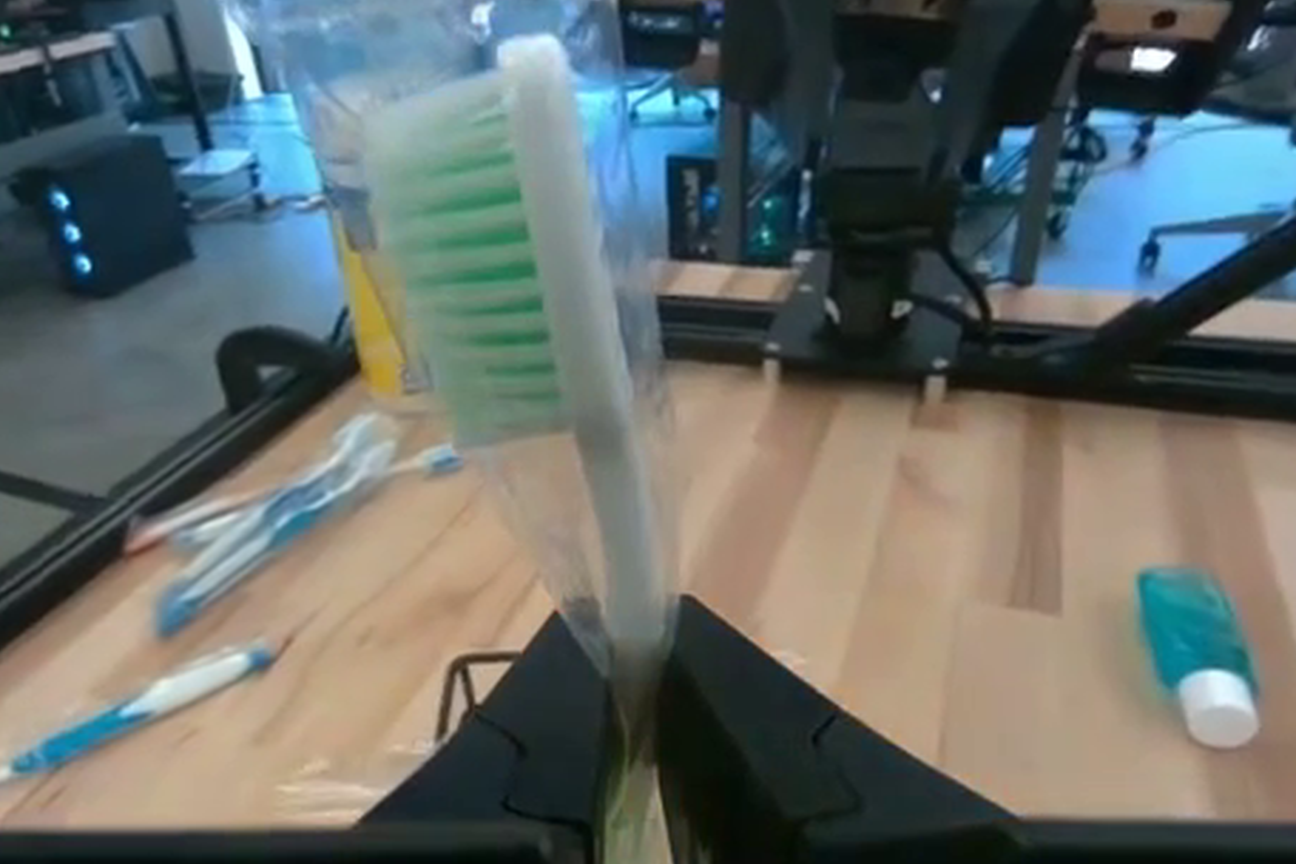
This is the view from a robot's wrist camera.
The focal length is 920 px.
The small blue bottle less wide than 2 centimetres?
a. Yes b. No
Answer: b
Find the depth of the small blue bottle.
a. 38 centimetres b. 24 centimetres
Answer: a
